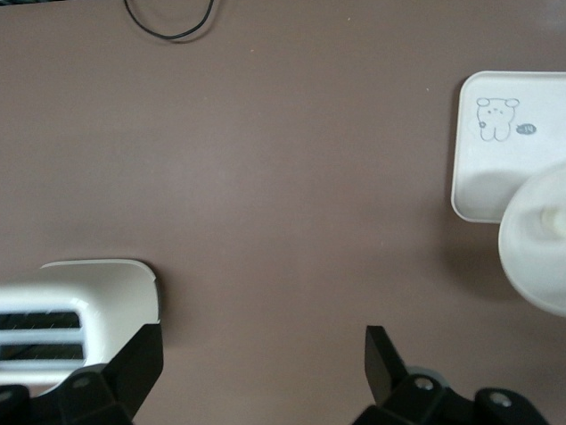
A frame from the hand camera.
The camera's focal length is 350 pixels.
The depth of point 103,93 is 22 in.
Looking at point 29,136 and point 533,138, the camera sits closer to point 533,138.
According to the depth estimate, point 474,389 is 21 in from the camera.
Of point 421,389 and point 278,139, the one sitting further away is point 278,139.
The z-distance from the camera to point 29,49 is 23 in.
